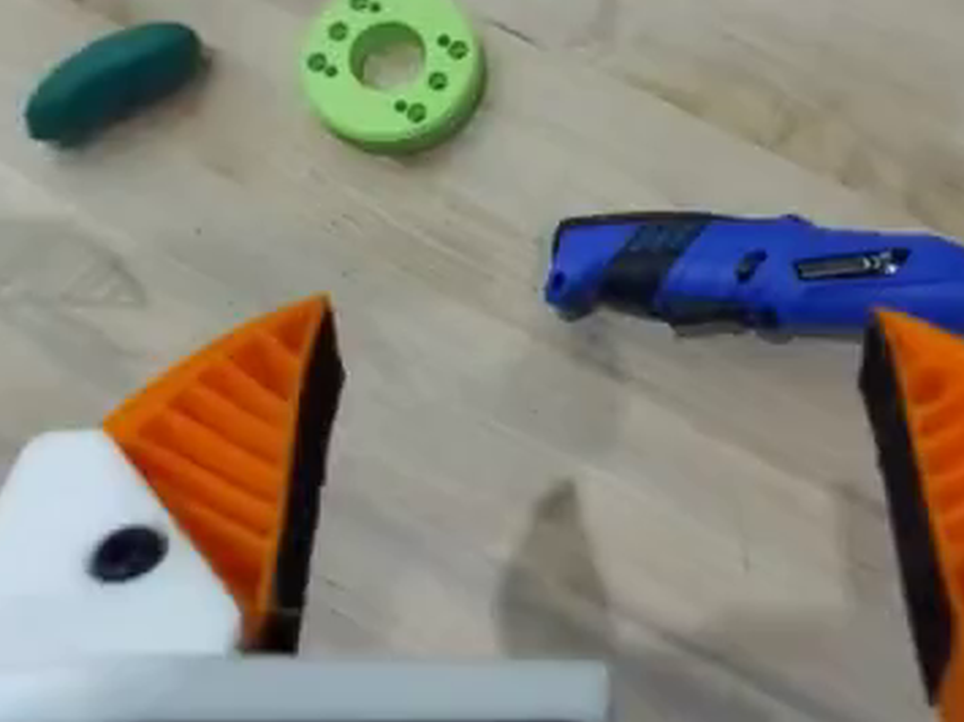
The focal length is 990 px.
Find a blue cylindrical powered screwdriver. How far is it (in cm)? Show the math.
Position in the image: (693, 270)
Opposite edges: (801, 333), (804, 221)
Apparent size = sqrt((804 - 801)^2 + (333 - 221)^2) = 112 px
True size: about 5.0 cm
Depth = focal length * true size / apparent size = 990 * 5.0 / 112 = 44.2 cm
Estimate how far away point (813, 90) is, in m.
0.50
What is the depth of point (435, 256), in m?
0.48
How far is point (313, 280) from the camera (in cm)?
47.5
